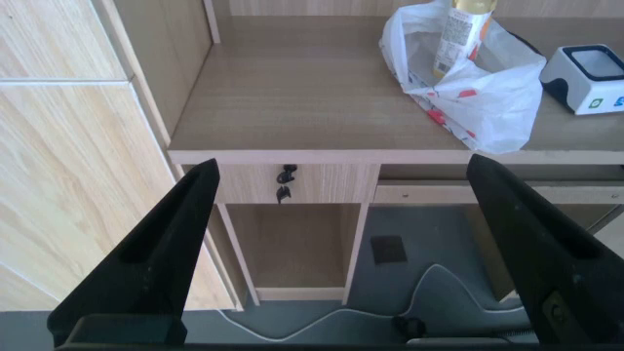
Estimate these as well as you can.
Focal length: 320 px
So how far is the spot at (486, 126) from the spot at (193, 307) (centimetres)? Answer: 89 cm.
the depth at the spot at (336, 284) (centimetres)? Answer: 95 cm.
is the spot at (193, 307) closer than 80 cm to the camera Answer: No.
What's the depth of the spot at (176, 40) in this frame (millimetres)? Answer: 498 mm.
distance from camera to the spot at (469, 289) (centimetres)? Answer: 105 cm.
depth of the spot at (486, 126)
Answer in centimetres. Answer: 45 cm.
